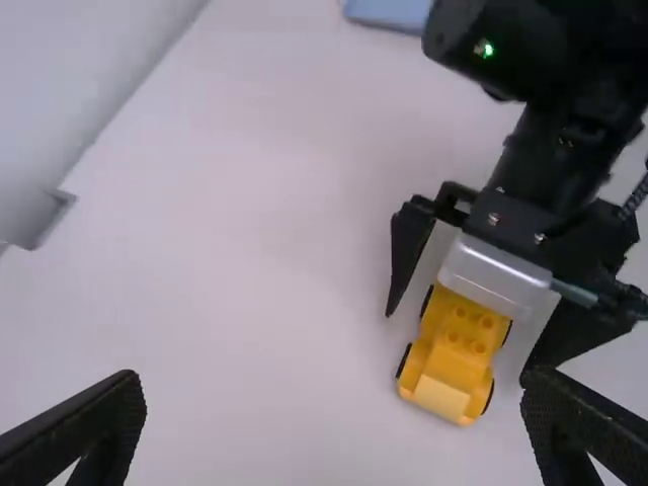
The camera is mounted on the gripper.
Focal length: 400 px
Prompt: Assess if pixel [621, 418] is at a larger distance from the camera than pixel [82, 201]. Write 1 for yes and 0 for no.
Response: 0

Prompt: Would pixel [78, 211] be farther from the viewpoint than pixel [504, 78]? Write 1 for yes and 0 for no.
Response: 1

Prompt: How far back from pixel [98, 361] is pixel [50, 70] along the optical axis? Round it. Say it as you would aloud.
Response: six centimetres

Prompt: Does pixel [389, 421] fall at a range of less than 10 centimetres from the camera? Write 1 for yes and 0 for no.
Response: 0

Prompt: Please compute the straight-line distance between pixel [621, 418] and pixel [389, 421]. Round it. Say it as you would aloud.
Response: twenty-three centimetres

